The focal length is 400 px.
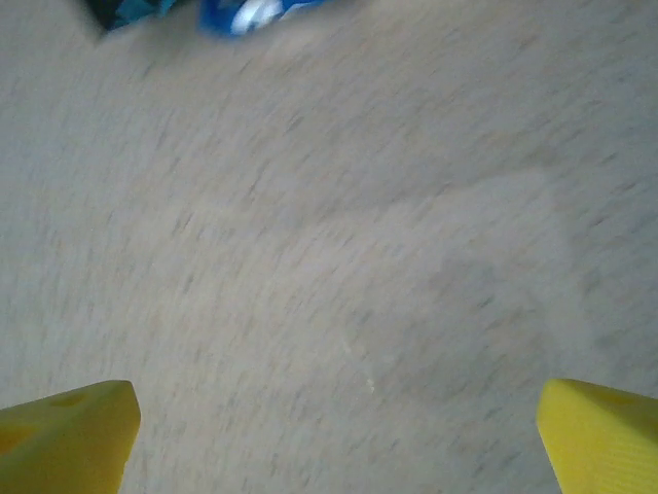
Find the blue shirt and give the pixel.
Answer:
(242, 12)

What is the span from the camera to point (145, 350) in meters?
0.223

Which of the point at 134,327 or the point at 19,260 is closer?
the point at 134,327

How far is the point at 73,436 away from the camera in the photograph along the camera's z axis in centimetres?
7.2

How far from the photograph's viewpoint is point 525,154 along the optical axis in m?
0.172

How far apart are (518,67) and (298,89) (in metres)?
0.104

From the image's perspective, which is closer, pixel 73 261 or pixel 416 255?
pixel 416 255

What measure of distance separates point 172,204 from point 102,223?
0.051 m

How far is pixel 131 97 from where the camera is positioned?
0.238m

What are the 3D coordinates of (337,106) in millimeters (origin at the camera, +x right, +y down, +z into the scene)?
(4, -71, 199)

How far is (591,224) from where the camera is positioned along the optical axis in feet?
0.535

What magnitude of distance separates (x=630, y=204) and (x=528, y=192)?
38 mm

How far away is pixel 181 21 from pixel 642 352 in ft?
0.920

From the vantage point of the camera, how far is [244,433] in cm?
20.2

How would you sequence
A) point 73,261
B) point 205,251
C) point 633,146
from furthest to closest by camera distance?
point 73,261 > point 205,251 > point 633,146

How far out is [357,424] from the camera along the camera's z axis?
0.610 feet

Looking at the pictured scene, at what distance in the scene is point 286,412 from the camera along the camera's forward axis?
19.7 centimetres

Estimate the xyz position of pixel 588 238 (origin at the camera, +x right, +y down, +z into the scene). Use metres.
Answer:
(0.105, -0.005, 0.163)
